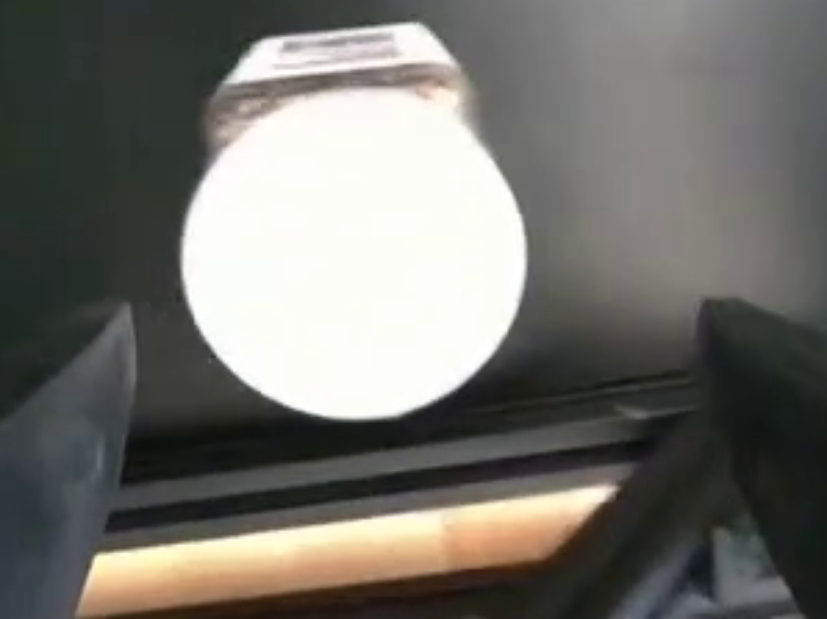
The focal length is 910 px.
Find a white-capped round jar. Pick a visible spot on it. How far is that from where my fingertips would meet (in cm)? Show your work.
Where the fingertips would meet: at (427, 343), depth ≈ 10.9 cm
White-capped round jar: at (356, 248), depth ≈ 12.8 cm
Forward = object depth − fingertip depth = 12.8 − 10.9 = 1.9 cm
Right of the fingertips ≈ -0.8 cm
Down from the fingertips ≈ -1.0 cm
Straight-line distance = √(forward² + right² + down²) = √(1.9² + (-0.8)² + (-1.0)²) = 2.3 cm
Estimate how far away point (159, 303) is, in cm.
24.4
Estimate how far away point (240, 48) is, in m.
0.224
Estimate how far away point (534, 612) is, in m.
0.188
